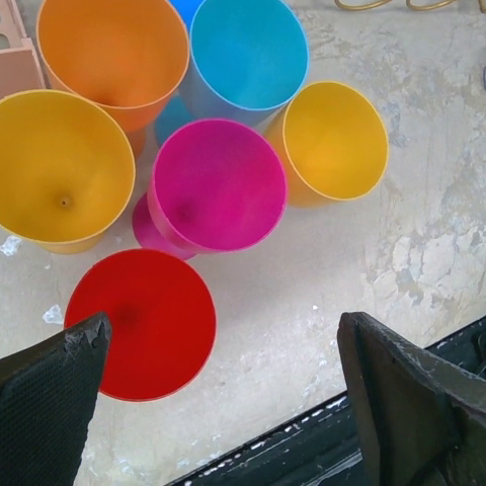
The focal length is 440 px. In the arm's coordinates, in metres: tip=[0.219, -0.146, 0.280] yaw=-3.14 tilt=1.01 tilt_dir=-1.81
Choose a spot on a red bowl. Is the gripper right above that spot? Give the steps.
Red bowl: at (156, 356)
Where the gripper would land: (163, 313)
Offset right in the picture ~ -0.005 m
Offset up in the picture ~ -0.027 m
Picture right, in the arm's axes = (cos(yaw), sin(yaw)) = (cos(-3.14), sin(-3.14)) = (-1.000, -0.002)
Picture up, in the arm's axes = (-sin(yaw), cos(yaw)) = (0.002, -1.000)
Move = offset right * picture right + offset up * picture up = -0.005 * (-1.000, -0.002) + (-0.027) * (0.002, -1.000) = (0.005, 0.027) m
Target = tip + move = (0.219, -0.146) + (0.005, 0.027) = (0.224, -0.119) m
Length of the move = sqrt(0.005**2 + 0.027**2) = 0.027 m
Lined up (within 0.02 m)? 0.027 >= 0.02, so no
